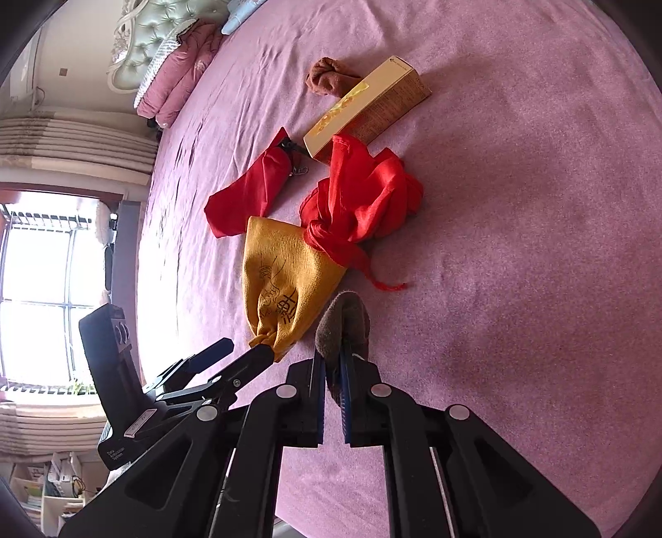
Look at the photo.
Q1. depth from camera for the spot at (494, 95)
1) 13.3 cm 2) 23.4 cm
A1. 1

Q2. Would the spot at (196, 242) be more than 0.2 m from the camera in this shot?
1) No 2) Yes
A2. 2

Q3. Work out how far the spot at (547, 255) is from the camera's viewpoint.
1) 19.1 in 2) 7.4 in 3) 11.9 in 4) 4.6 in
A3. 4

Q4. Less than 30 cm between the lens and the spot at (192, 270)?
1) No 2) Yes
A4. 1

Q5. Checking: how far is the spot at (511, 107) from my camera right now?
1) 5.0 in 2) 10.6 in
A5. 1

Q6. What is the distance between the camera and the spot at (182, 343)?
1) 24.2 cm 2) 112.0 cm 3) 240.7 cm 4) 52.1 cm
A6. 4

